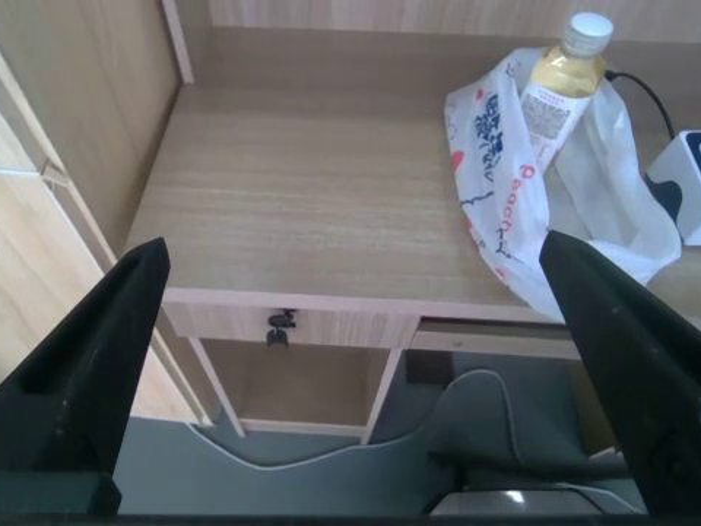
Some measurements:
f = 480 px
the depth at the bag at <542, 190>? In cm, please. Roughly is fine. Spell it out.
forty-two centimetres
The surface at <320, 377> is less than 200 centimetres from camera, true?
yes
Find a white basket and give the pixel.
can't see any white basket
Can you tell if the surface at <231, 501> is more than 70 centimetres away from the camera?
yes
